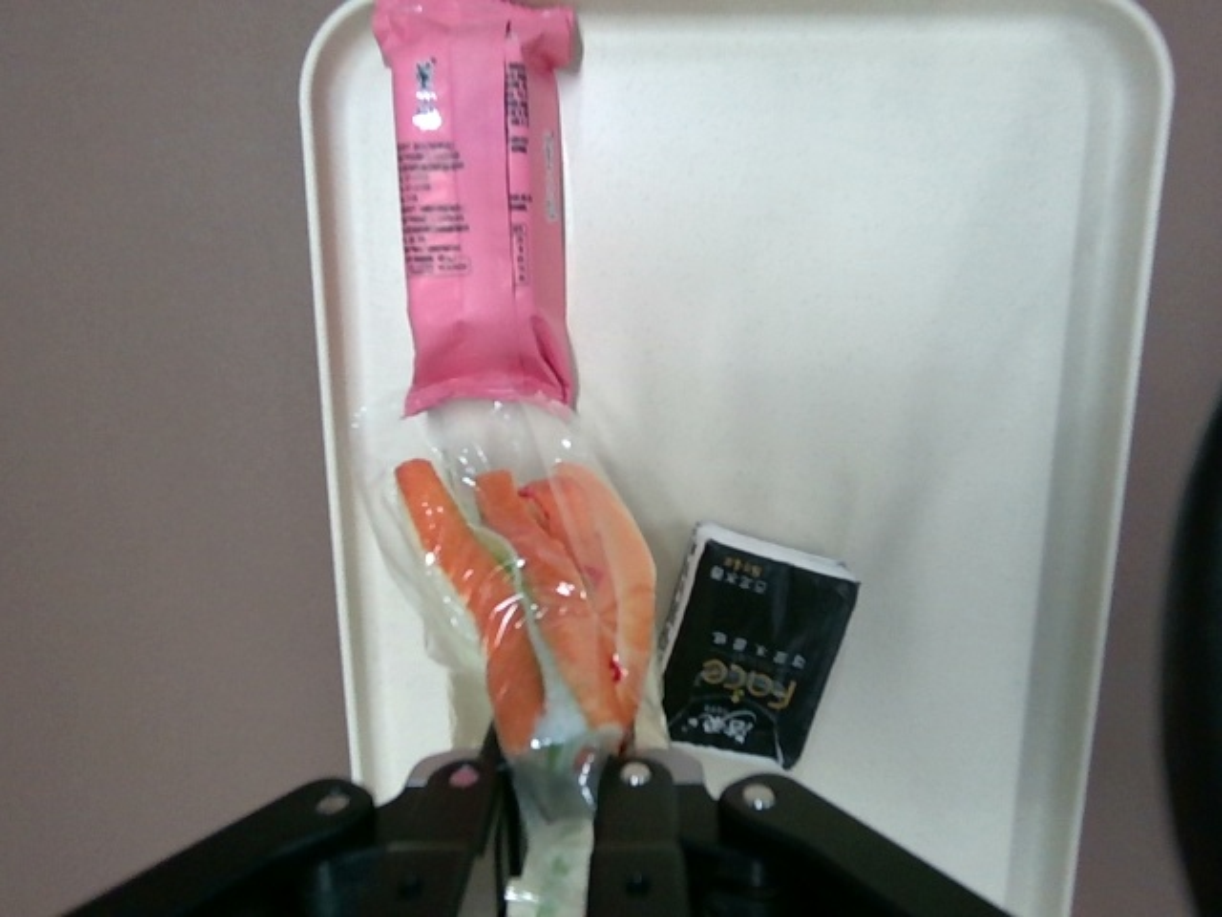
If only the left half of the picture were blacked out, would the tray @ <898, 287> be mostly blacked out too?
no
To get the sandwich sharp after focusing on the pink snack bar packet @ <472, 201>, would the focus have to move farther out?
no
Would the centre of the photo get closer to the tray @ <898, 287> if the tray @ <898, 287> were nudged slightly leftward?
yes
